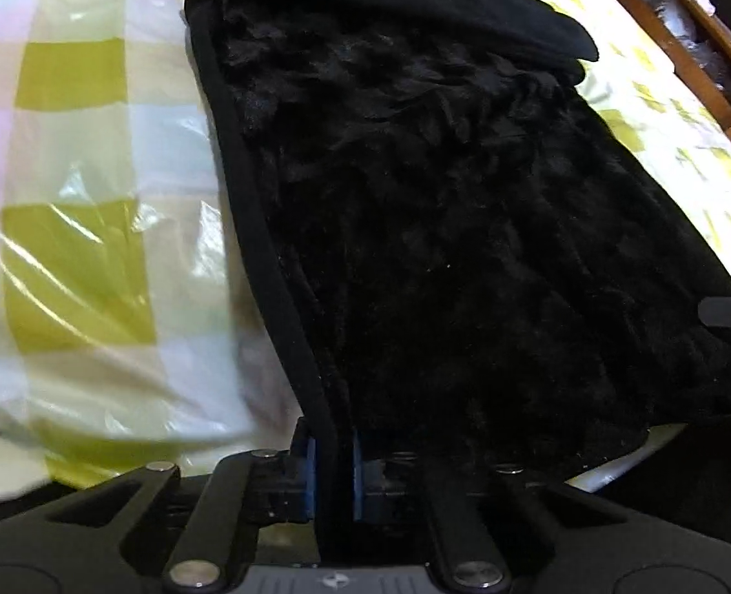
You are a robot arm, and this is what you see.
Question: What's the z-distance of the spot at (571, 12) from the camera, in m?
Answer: I'd estimate 0.56 meters.

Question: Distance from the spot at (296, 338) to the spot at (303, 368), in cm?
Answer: I'd say 1 centimeter.

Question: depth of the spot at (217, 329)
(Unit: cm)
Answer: Depth: 16 centimeters.

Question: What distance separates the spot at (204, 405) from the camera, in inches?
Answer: The depth is 6 inches.

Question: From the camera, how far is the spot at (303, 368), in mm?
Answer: That's 150 millimeters.

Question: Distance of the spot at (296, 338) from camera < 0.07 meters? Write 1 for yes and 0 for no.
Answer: 0

